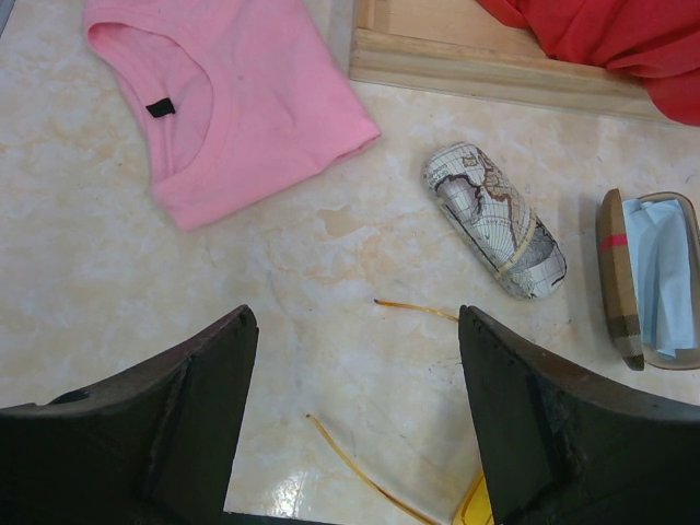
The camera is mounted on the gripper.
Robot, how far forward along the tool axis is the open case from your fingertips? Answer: 14.2 centimetres
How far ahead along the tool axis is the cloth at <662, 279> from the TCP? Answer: 15.2 centimetres
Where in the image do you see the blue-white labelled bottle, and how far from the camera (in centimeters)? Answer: I can't answer that: there isn't a blue-white labelled bottle in the photo.
